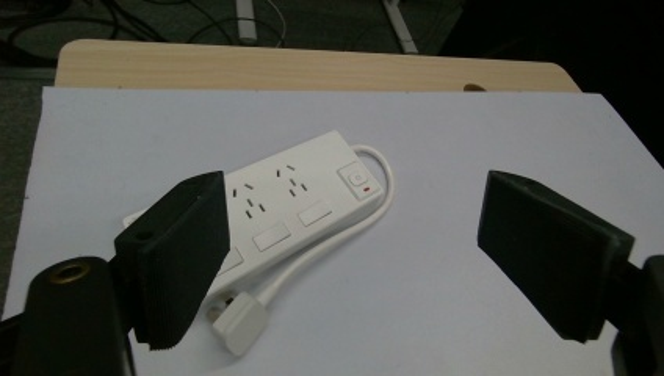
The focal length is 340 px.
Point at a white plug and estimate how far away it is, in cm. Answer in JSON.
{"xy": [240, 323], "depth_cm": 23.3}
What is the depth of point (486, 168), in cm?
41.5
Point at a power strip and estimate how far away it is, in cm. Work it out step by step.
Pixel: (306, 191)
Edges: (254, 163), (301, 248)
Size in pixels = sqrt((301 - 254)**2 + (248 - 163)**2) = 97 px
Real size ~ 8.9 cm
Depth = focal length * real size / size in pixels = 340 * 8.9 / 97 = 31.2 cm
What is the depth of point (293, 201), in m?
0.302
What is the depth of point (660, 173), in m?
0.513
